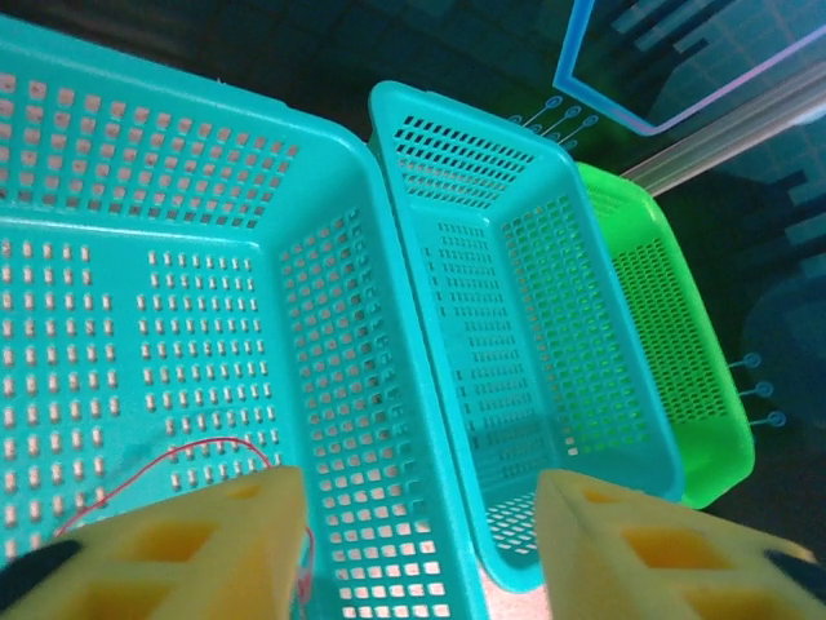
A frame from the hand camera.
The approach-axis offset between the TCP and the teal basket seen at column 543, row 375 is 36.0cm.
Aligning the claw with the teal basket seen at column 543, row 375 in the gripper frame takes 12.5cm to the right and 21.9cm down.
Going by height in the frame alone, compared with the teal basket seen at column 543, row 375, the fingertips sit lower.
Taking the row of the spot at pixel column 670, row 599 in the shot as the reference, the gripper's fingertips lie above it.
